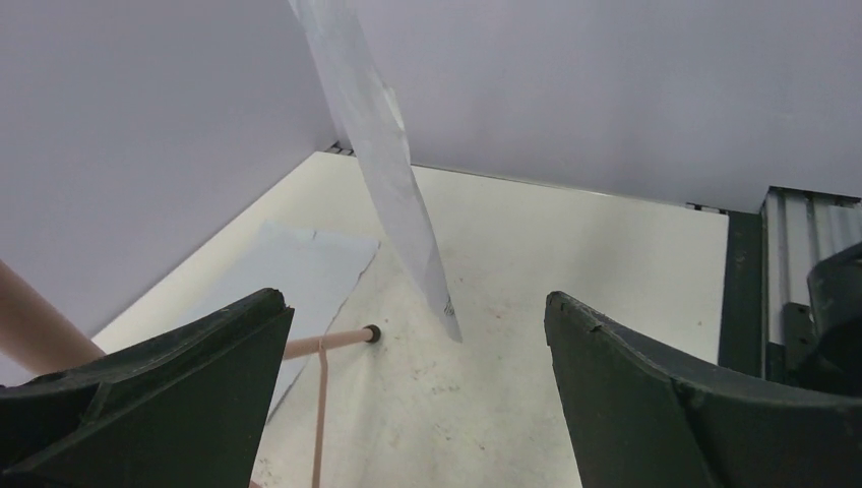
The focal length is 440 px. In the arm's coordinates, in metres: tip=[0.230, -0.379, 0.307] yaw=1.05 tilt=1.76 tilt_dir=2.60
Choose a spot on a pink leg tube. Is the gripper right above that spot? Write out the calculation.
Pink leg tube: pixel (43, 341)
Where the gripper would land: below the image
Offset right in the image ≈ -0.125 m
Offset up in the image ≈ -0.013 m, after correcting for the viewing angle (in raw pixels, the point is above the landing spot)
Image right, in the arm's axes = (cos(yaw), sin(yaw)) = (cos(1.05), sin(1.05)) = (0.498, 0.867)
Image up, in the arm's axes = (-sin(yaw), cos(yaw)) = (-0.867, 0.498)
Move = offset right × image right + offset up × image up = -0.125 × (0.498, 0.867) + (-0.013) × (-0.867, 0.498) = (-0.051, -0.115) m
New position = tip + move = (0.230, -0.379) + (-0.051, -0.115) = (0.179, -0.494) m
Distance to move = √((-0.051)² + (-0.115)²) = 0.126 m
Lined up (within 0.02 m)? 0.126 ≥ 0.02, so no
